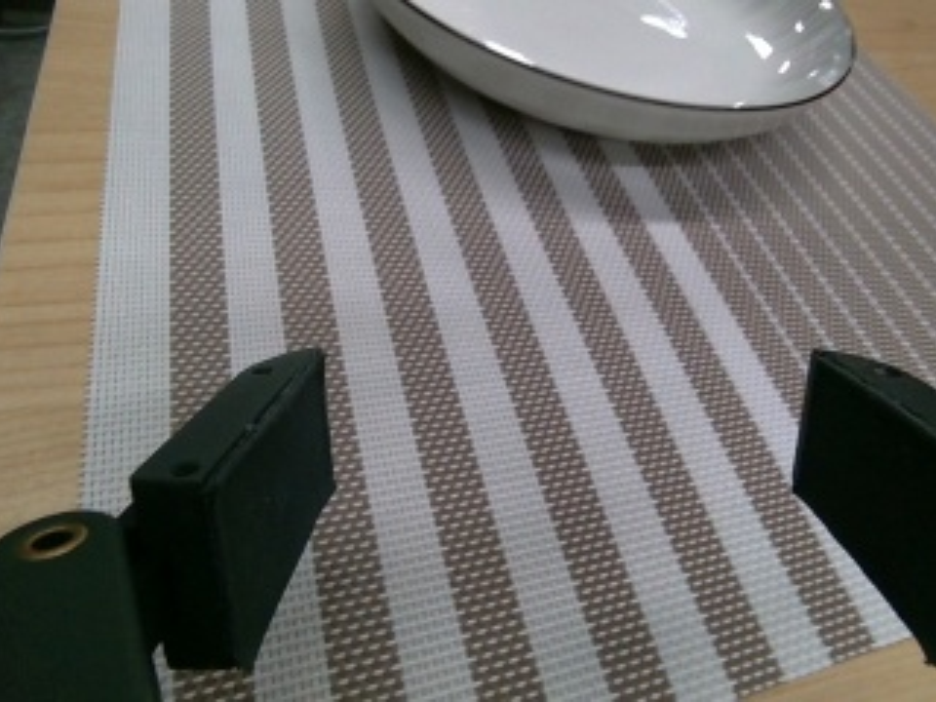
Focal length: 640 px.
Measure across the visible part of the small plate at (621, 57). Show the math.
Real size ≈ 12.6 cm
Edges: (448, 71), (849, 71)
Size in pixels = 849 − 448 = 401 px
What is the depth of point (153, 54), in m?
0.181
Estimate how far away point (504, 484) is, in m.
0.126
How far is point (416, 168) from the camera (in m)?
0.176
